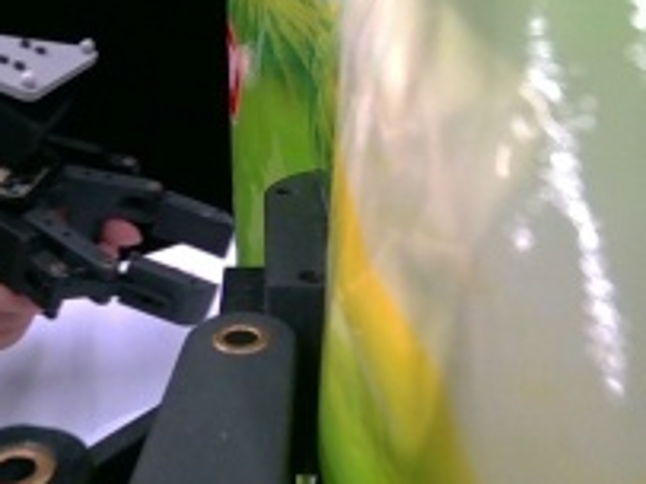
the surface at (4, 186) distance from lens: 11.5 in
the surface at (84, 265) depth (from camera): 11.3 in
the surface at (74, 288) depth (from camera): 11.3 in
